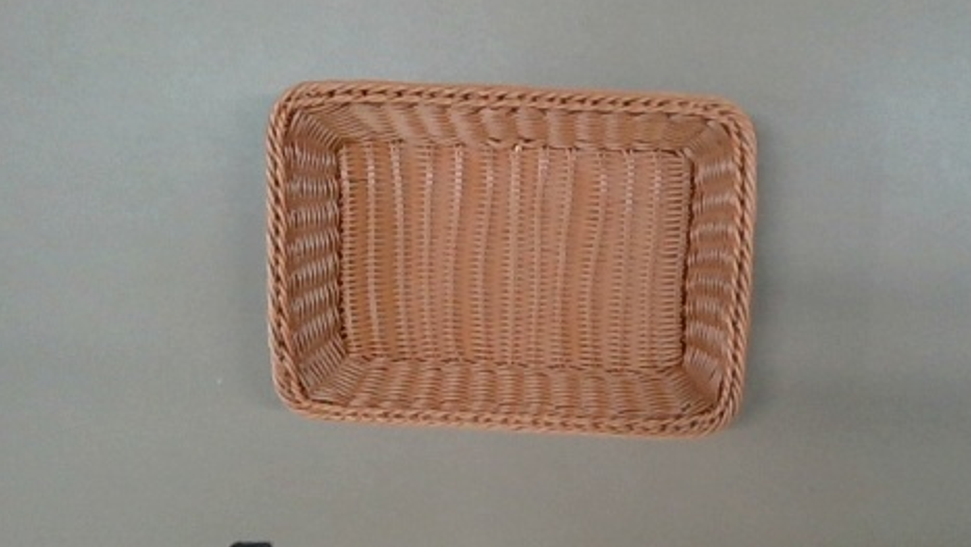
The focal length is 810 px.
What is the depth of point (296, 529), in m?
0.67
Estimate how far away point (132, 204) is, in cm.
63.6
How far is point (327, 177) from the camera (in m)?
0.62
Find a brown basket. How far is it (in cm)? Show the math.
Pixel: (504, 258)
Edge pixels: (270, 247), (749, 269)
Size in the image = √((749 − 270)² + (269 − 247)²) = 480 px
True size ≈ 34.3 cm
Distance = focal length × true size / size in the image = 810 × 34.3 / 480 = 57.9 cm
